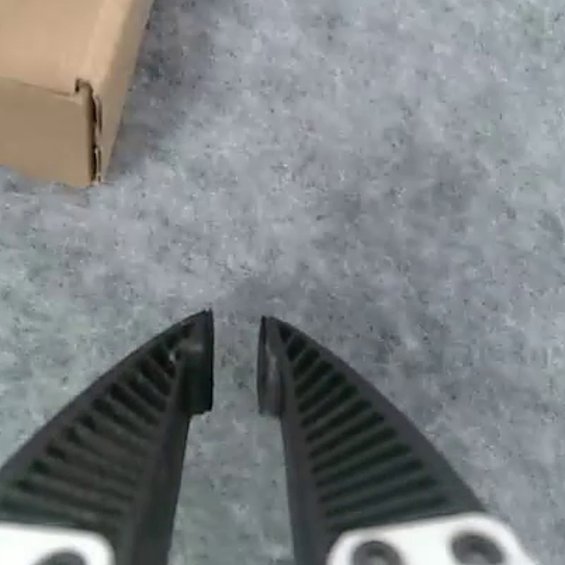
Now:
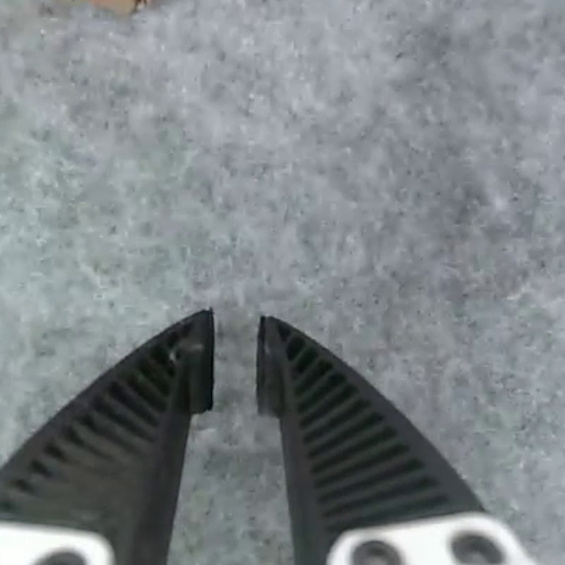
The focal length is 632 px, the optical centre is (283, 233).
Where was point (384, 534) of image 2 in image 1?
on the gripper
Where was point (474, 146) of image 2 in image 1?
[387, 294]
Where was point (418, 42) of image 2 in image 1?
[334, 207]
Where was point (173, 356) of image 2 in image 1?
on the gripper
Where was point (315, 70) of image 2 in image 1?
[247, 232]
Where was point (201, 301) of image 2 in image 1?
hidden
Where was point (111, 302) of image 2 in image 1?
hidden
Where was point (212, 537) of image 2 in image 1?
out of view
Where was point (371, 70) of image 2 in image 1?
[295, 231]
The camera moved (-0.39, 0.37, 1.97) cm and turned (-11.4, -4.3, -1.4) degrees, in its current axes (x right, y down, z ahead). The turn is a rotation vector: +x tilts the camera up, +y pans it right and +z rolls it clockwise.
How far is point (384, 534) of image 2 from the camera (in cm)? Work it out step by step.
Match in image 1: it moves with the camera, so can't triangulate
Depth by eye ~ 7.5 cm
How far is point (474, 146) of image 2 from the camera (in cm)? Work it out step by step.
Match in image 1: (387, 294)
Lens distortion: small
Corrected for the turn = (387, 294) rotated by (11.4, 4.3, 1.4) degrees = (437, 171)
Disparity in x = 437 - 474 = -37 px
Pixels from centre = 437 - 283 = 154 px
Depth = (focal length * move right - pixels from centre * move ahead) / disparity = (632 * (-0.39) - 154 * 1.97) / (-37) = (-246.48 - 303.38) / (-37) = -549.86 / (-37) = 14.9 cm
